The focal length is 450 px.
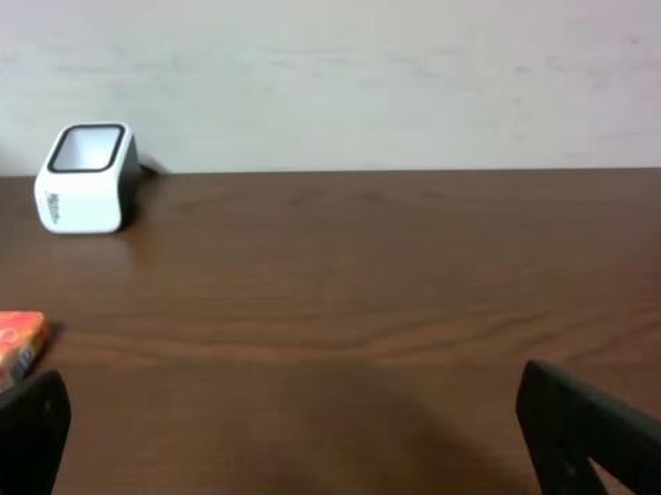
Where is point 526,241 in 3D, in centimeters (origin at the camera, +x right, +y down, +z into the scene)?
(19.5, -0.6, 46.9)

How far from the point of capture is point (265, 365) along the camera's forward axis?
0.316 metres

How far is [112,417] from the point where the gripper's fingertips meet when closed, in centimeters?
23.1

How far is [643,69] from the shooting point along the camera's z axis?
576mm

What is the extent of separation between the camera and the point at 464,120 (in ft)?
1.942

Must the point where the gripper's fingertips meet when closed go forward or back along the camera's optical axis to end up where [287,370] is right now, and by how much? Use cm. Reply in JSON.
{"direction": "forward", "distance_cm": 21.8}

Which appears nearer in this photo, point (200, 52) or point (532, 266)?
point (532, 266)

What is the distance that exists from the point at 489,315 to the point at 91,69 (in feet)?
1.713

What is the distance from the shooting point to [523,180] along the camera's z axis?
0.597 metres

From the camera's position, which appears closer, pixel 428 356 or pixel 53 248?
pixel 428 356

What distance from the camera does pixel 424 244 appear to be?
1.514ft

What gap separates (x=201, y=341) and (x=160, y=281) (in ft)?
0.306

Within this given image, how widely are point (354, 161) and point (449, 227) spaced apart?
0.179 metres

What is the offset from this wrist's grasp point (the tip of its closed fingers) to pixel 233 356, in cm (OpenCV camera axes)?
(-6.1, 4.5, 22.6)

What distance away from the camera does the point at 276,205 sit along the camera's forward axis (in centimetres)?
52.6

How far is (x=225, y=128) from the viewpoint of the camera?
0.572 metres

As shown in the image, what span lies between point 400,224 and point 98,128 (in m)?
0.357

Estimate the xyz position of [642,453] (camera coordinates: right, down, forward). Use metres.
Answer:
(0.044, 0.030, 0.069)

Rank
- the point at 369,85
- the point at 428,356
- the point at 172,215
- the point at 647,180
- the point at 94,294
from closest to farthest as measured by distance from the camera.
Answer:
the point at 428,356 < the point at 94,294 < the point at 172,215 < the point at 369,85 < the point at 647,180

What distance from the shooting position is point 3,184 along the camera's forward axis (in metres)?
0.562

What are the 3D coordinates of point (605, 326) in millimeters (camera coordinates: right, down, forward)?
(209, 61, 364)

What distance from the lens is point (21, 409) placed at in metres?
0.074

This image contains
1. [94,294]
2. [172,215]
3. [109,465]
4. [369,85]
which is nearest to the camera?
[109,465]

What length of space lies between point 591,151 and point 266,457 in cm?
58.9

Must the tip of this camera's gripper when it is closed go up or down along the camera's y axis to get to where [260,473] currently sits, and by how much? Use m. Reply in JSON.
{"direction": "down", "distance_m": 0.093}

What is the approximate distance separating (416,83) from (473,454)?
43.7cm
